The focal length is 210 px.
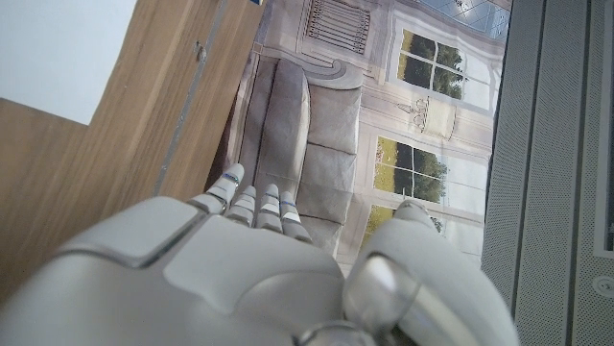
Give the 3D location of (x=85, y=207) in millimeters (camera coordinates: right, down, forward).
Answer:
(-182, 20, 173)

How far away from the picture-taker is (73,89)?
0.135 meters

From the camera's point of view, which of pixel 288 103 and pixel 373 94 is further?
pixel 373 94

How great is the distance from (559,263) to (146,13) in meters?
1.599

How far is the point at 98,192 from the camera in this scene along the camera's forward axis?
0.183m

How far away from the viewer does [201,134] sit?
40.0 centimetres

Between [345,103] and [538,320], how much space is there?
1.300 m

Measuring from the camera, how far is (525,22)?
1.459 m

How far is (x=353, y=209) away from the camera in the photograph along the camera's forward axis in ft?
1.982

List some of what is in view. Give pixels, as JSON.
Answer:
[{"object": "paper", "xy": [53, 53]}]

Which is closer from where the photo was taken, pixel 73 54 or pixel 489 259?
pixel 73 54

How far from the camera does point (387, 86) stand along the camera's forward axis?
67.2 cm

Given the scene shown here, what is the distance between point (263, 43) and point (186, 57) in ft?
1.294

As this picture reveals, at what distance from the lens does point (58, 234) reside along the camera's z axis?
15.6 cm

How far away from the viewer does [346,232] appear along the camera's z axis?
0.622m

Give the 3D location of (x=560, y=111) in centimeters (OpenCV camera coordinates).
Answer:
(135.2, -34.3, 114.6)

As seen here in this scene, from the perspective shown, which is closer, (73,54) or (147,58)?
(73,54)

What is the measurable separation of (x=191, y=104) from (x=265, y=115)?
270 millimetres
